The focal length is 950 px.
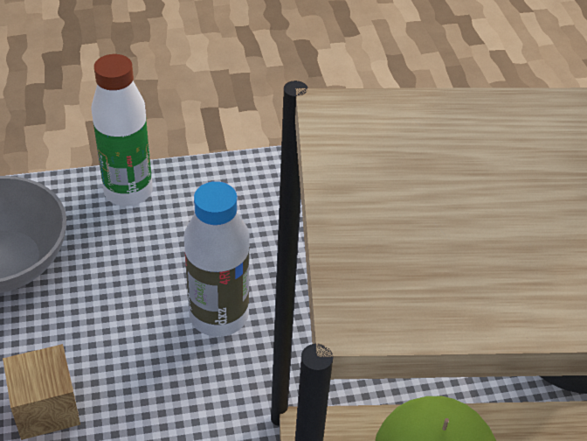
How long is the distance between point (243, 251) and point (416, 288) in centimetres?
30.9

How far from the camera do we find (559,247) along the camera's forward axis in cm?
40.5

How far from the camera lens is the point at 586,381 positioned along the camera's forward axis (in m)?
0.70

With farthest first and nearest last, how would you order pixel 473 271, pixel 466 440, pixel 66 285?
pixel 66 285 > pixel 466 440 > pixel 473 271

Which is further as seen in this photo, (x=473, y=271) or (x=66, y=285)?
(x=66, y=285)

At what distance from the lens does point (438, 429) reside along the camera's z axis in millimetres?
587

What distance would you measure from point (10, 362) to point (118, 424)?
0.09m

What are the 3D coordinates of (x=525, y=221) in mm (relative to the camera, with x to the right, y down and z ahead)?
(100, 1, 414)

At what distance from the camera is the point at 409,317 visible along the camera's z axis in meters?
0.38

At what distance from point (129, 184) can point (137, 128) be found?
0.193 ft

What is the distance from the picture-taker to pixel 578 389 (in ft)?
2.33

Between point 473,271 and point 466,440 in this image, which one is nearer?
point 473,271

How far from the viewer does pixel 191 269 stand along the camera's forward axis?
2.276 feet

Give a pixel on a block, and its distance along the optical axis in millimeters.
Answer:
[41, 391], 650 millimeters

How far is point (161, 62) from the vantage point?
7.623 ft

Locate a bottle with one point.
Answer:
(217,262)

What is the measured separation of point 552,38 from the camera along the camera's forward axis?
8.048 ft

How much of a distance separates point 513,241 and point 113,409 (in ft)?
1.26

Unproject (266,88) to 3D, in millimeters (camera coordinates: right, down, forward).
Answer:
(-64, -313, 2269)
